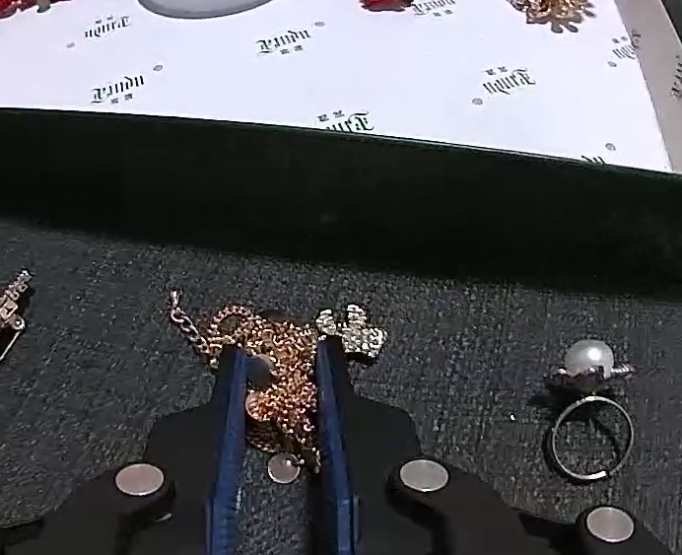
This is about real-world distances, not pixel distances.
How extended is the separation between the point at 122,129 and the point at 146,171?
15 mm

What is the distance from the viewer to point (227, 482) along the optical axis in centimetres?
8.4

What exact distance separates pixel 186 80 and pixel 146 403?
110 millimetres

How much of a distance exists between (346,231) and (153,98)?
0.08m

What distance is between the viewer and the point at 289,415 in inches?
4.91

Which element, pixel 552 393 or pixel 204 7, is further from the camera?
pixel 204 7

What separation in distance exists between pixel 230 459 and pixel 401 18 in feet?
0.57

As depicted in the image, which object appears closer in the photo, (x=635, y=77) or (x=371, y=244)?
(x=371, y=244)

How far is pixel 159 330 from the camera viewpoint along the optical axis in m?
0.14

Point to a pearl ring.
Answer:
[590,400]

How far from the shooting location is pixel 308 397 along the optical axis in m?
0.13

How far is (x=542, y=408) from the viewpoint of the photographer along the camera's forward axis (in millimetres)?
128

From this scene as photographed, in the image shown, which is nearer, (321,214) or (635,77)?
(321,214)

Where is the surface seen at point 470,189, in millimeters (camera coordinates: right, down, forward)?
(29, -19, 130)

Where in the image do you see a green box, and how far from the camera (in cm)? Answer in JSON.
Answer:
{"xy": [236, 183], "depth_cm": 14.0}

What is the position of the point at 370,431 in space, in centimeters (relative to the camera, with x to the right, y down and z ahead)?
(0.5, 2.5, 9.6)

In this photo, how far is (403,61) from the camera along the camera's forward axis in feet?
0.62

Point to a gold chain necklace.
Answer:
(275,341)

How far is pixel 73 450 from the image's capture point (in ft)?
0.40

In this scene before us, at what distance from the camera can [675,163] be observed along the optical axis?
162 millimetres
